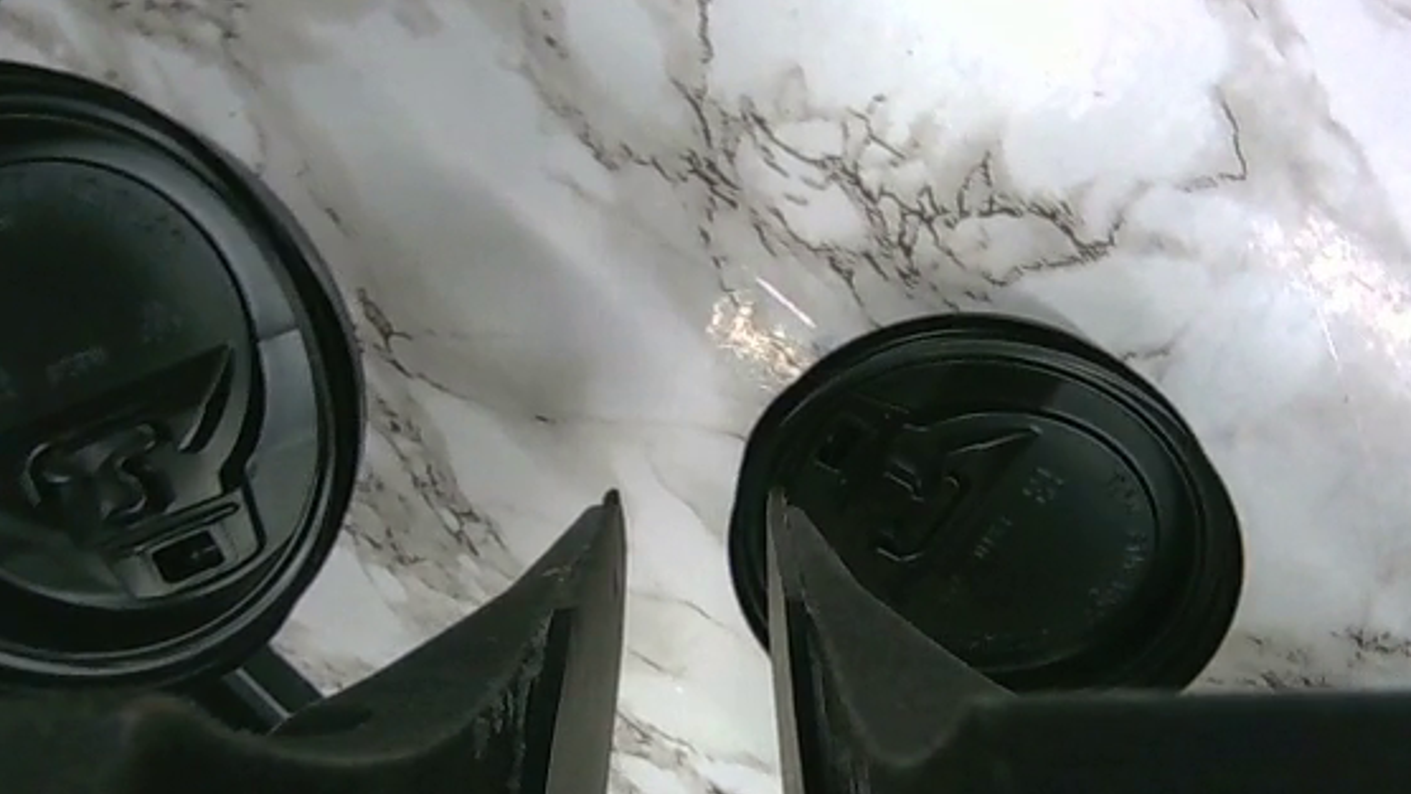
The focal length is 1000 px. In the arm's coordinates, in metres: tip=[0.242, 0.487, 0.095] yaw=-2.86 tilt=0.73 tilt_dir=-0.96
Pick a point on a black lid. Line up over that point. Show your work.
Black lid: pixel (996, 475)
Going straight down, the gripper lands at: (772, 452)
Gap right in the picture ≈ 0.043 m
Gap up in the picture ≈ -0.003 m
Picture right, in the arm's axes = (cos(yaw), sin(yaw)) = (cos(-2.86), sin(-2.86)) = (-0.961, -0.278)
Picture up, in the arm's axes = (-sin(yaw), cos(yaw)) = (0.278, -0.961)
Move = gap right · picture right + gap up · picture up = 0.043 · (-0.961, -0.278) + (-0.003) · (0.278, -0.961) = (-0.042, -0.009) m
Target = tip + move = (0.242, 0.487) + (-0.042, -0.009) = (0.200, 0.478) m
Distance to move = √((-0.042)² + (-0.009)²) = 0.043 m
Lined up before moving (within 0.02 m)? 0.043 ≥ 0.02, so no
